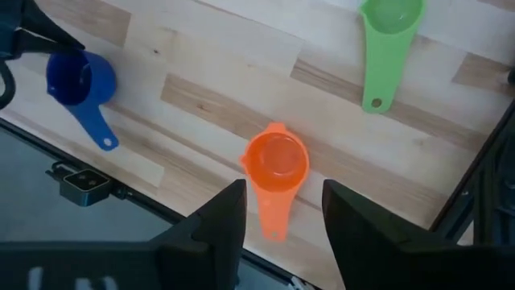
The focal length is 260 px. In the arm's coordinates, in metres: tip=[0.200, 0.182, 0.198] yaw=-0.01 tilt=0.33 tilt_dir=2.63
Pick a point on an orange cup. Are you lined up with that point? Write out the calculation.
Orange cup: pixel (274, 159)
Where the gripper would land: (320, 128)
Error right in the image: about -0.053 m
Error up in the image: about -0.040 m
Image right, in the arm's axes = (cos(yaw), sin(yaw)) = (cos(-0.01), sin(-0.01)) = (1.000, -0.010)
Image up, in the arm's axes = (-sin(yaw), cos(yaw)) = (0.010, 1.000)
Move = error right * image right + error up * image up = -0.053 * (1.000, -0.010) + (-0.040) * (0.010, 1.000) = (-0.053, -0.039) m
New position = tip + move = (0.200, 0.182) + (-0.053, -0.039) = (0.147, 0.143) m
Length of the move = sqrt((-0.053)^2 + (-0.039)^2) = 0.066 m
Lined up (within 0.02 m)? 0.066 >= 0.02, so no
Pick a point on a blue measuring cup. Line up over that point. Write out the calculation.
Blue measuring cup: pixel (81, 76)
Where the gripper would land: (320, 128)
Error right in the image: about -0.317 m
Error up in the image: about 0.062 m
Image right, in the arm's axes = (cos(yaw), sin(yaw)) = (cos(-0.01), sin(-0.01)) = (1.000, -0.010)
Image up, in the arm's axes = (-sin(yaw), cos(yaw)) = (0.010, 1.000)
Move = error right * image right + error up * image up = -0.317 * (1.000, -0.010) + 0.062 * (0.010, 1.000) = (-0.316, 0.065) m
New position = tip + move = (0.200, 0.182) + (-0.316, 0.065) = (-0.116, 0.247) m
Length of the move = sqrt((-0.316)^2 + 0.065^2) = 0.323 m
Lined up before moving (within 0.02 m)? 0.323 >= 0.02, so no
